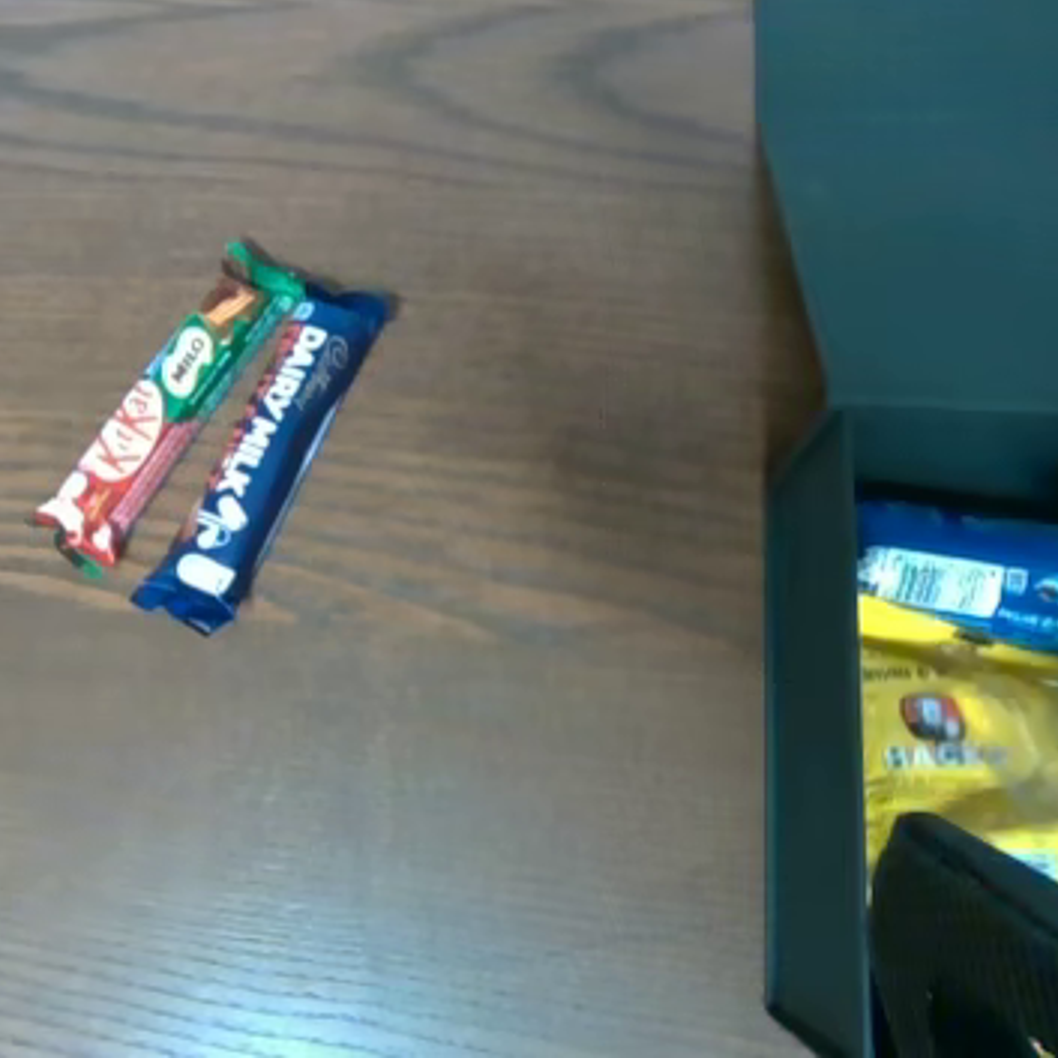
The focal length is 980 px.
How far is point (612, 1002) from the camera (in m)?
0.319
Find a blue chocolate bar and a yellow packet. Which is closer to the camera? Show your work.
Blue chocolate bar: pixel (199, 582), depth: about 35.2 cm
Yellow packet: pixel (990, 714), depth: about 28.7 cm
Comparison: 28.7 < 35.2
Closer to the camera: yellow packet
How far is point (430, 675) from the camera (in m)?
0.354
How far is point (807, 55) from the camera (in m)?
0.412
